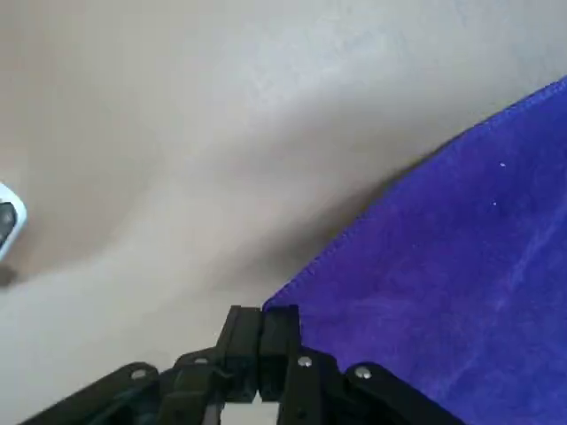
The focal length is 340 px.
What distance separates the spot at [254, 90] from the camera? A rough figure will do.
8 in.
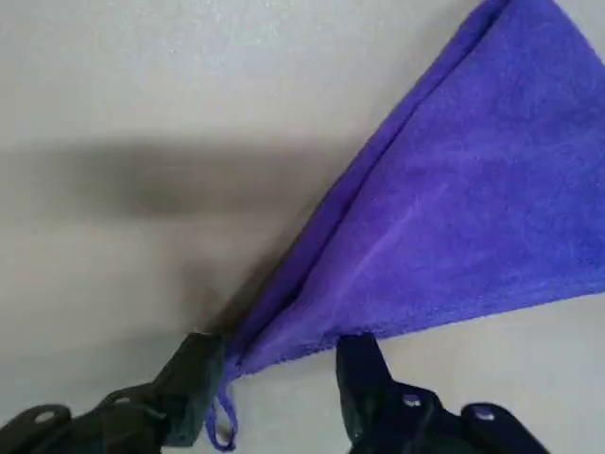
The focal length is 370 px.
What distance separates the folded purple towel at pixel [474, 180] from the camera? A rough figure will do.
6 in.
